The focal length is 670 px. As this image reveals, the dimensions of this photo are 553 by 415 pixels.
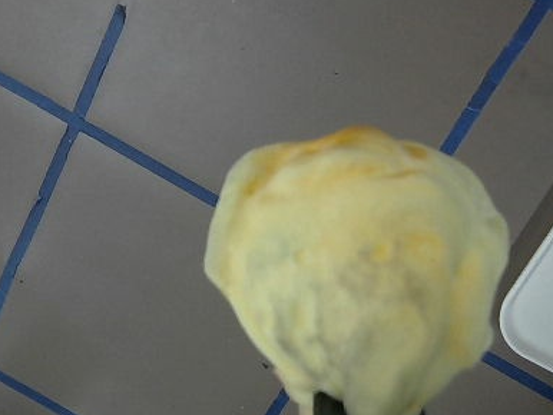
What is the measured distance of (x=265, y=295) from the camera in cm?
15.0

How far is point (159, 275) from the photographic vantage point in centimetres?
53.4

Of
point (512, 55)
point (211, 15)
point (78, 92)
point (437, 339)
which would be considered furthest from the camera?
point (78, 92)

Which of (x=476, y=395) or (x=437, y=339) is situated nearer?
(x=437, y=339)

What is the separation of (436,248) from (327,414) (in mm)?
42

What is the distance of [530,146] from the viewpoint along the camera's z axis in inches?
17.37

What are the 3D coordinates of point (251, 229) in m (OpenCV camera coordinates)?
(-0.006, 0.005, 0.155)

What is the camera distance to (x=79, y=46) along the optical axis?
0.486m

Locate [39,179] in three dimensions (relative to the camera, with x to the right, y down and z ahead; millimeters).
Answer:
(-183, -22, 528)

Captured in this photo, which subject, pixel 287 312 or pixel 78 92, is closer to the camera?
pixel 287 312

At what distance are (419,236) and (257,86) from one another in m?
0.340

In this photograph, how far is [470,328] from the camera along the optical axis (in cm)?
14.7

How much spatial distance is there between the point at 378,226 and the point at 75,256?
44.1cm

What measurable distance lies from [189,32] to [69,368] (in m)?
0.305

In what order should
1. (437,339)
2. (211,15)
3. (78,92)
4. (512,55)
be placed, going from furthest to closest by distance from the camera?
(78,92), (211,15), (512,55), (437,339)

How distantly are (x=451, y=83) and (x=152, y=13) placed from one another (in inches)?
8.38

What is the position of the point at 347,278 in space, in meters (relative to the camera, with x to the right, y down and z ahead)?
(0.015, 0.015, 0.142)

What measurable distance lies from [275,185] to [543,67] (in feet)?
1.085

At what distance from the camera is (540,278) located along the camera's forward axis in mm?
468

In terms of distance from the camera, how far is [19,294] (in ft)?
1.859

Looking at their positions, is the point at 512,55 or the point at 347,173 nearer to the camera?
the point at 347,173

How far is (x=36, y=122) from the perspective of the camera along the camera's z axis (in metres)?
0.513

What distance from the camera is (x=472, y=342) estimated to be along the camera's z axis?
14.7 cm
